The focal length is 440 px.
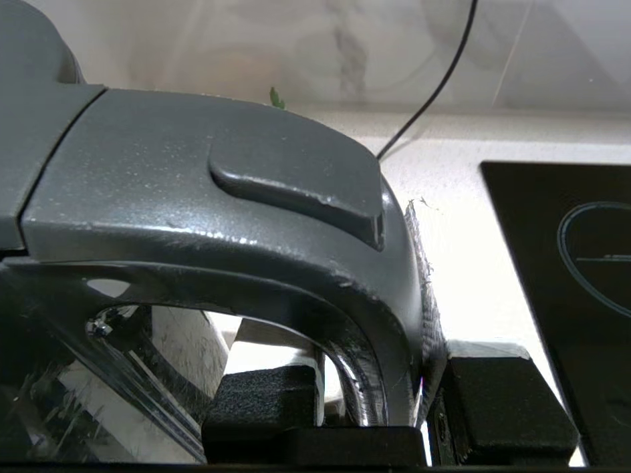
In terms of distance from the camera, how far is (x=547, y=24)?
55.0 centimetres

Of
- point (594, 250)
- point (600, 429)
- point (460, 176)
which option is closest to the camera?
point (600, 429)

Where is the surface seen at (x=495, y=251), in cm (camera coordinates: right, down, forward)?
(22.5, 1.9, 53.7)

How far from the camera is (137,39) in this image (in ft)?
1.832

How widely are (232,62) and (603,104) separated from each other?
544 mm

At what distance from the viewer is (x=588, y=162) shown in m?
0.651

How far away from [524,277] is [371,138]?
299 millimetres

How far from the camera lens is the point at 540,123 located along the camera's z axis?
2.152ft

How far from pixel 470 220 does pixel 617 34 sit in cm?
30.8

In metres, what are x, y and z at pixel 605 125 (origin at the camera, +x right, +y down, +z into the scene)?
(0.447, -0.172, 0.656)

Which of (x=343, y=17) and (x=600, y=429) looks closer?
(x=600, y=429)

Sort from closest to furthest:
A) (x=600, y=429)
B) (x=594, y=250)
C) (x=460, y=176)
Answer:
1. (x=600, y=429)
2. (x=594, y=250)
3. (x=460, y=176)

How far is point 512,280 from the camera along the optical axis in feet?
1.665

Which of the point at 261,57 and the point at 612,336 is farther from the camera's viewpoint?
the point at 261,57

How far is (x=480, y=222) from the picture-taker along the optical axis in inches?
22.44

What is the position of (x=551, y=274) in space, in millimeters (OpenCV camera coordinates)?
(281, 46, 509)

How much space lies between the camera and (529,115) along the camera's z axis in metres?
0.650

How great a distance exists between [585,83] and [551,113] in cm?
5.8

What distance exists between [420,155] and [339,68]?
177 mm

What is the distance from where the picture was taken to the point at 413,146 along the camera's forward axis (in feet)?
2.196

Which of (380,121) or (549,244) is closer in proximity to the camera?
(549,244)

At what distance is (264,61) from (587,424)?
0.560 m

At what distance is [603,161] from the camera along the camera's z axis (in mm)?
654
